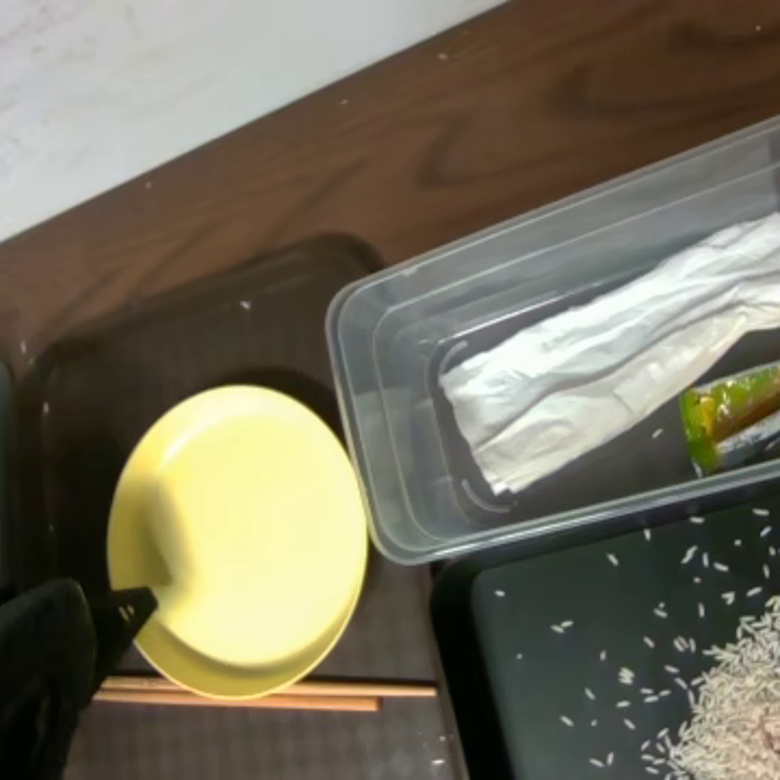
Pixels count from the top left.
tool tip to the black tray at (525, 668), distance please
About 30.6 cm
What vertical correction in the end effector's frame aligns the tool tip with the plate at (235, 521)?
Down by 19.1 cm
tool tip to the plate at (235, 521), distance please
About 37.5 cm
